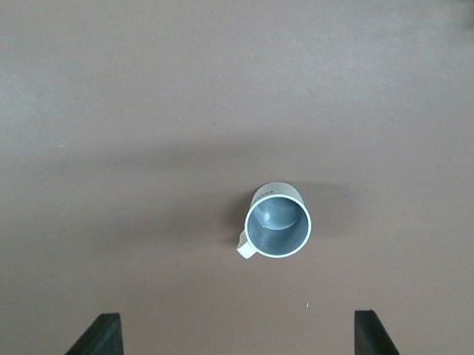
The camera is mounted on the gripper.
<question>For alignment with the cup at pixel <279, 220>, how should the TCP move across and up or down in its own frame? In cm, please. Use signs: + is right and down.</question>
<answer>3.6, 5.9</answer>
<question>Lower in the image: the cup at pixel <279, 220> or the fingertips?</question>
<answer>the fingertips</answer>
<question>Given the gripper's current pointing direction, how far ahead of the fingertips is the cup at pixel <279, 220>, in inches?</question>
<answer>16.5</answer>
